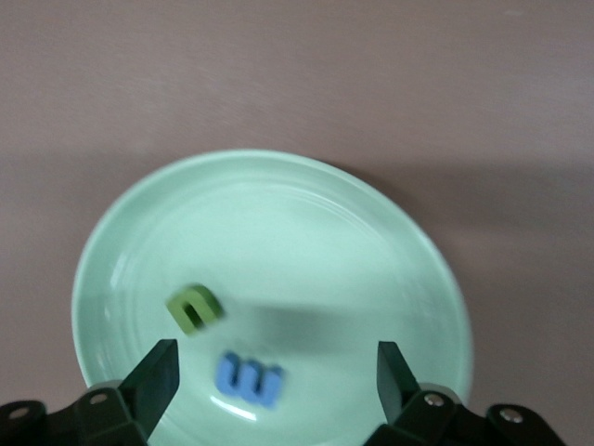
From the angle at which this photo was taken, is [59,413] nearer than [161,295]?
Yes

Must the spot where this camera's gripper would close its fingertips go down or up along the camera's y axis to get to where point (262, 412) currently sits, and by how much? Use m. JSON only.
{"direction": "down", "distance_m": 0.046}

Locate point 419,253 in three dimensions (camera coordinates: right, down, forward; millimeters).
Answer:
(53, 12, 158)

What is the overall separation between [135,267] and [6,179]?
0.096 m

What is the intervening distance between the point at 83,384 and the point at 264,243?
16.1 cm

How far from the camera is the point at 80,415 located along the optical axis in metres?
0.098

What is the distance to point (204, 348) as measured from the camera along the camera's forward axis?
20.7 centimetres

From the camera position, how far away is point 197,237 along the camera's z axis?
0.192 m

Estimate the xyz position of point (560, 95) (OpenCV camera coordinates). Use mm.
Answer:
(115, -58, 158)

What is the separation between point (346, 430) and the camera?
7.91 inches

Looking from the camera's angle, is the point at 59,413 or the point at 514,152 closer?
the point at 59,413

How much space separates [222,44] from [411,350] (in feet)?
0.591

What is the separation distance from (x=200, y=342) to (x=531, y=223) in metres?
0.185

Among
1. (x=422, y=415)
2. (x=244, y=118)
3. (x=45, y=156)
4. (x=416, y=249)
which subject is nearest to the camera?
(x=422, y=415)

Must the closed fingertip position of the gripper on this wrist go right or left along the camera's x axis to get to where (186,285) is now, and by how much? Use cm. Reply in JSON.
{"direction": "left", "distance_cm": 5.3}

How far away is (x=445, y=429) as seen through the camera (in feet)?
0.308

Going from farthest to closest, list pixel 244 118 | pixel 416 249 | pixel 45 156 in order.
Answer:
pixel 45 156
pixel 244 118
pixel 416 249

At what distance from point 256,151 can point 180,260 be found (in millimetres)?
80

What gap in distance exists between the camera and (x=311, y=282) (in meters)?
0.188

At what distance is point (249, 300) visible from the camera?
196 mm

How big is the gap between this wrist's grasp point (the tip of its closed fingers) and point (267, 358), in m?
0.040

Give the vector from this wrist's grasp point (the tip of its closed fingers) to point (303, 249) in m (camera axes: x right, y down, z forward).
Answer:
(0.012, -0.051, 0.021)

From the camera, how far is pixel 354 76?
16.9 cm

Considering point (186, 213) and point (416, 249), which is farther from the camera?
point (186, 213)

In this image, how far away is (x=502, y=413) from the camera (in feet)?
0.321

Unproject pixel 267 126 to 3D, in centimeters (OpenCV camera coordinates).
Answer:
(-1.6, -5.0, 18.0)

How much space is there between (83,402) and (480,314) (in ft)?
0.574
